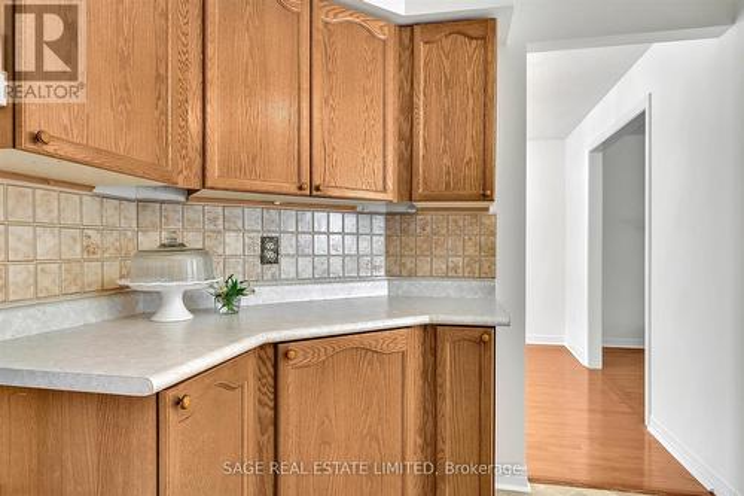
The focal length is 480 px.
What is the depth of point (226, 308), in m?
1.844
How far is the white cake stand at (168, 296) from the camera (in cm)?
165.5
